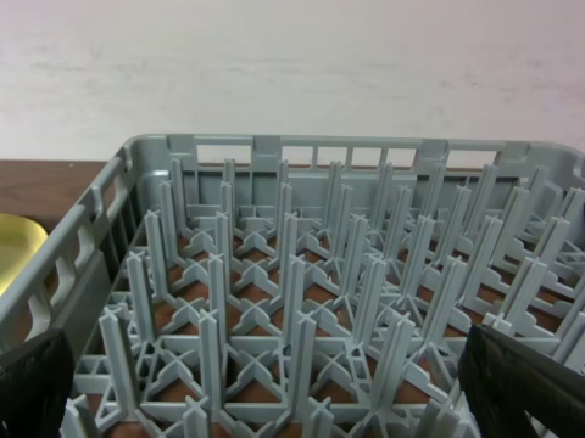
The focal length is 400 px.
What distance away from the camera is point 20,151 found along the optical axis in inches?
22.31

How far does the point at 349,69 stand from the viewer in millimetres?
547

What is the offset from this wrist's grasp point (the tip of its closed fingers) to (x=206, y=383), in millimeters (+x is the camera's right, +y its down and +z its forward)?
(-44, 66, 142)

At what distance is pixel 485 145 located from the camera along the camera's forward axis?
0.456 meters

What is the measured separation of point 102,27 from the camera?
1.619ft

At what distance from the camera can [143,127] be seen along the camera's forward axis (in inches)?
22.19

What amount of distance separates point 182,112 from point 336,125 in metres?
0.225

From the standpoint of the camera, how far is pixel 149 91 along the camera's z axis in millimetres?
538

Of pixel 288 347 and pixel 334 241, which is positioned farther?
pixel 334 241

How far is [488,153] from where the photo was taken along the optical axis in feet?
1.734

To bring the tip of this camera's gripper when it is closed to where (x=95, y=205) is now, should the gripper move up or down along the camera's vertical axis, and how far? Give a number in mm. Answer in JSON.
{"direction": "up", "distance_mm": 46}

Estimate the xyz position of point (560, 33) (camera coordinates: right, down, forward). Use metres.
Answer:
(0.350, -0.244, 0.545)

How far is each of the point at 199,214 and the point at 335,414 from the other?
271 mm

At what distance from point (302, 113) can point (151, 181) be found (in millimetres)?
248

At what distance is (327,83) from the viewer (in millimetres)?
553

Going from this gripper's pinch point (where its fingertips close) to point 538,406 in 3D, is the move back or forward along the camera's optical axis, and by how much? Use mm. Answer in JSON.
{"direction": "back", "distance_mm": 24}

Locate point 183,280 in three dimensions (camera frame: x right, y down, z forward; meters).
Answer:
(-0.099, 0.056, 0.351)

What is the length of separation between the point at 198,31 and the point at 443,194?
36.9 cm

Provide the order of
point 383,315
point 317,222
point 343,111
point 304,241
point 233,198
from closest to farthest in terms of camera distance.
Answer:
point 383,315 < point 233,198 < point 304,241 < point 317,222 < point 343,111

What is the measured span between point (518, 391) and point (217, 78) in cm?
53.4

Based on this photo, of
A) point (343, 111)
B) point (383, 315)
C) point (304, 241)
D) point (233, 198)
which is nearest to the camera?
point (383, 315)

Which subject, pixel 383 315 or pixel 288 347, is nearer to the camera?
pixel 288 347

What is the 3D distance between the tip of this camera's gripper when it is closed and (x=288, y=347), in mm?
207

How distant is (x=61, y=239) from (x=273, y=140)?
233 millimetres

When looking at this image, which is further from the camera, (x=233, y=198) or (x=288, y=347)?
(x=233, y=198)

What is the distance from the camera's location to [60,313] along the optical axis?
0.807ft

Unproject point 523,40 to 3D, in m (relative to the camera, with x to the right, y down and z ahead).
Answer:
(0.305, -0.237, 0.545)
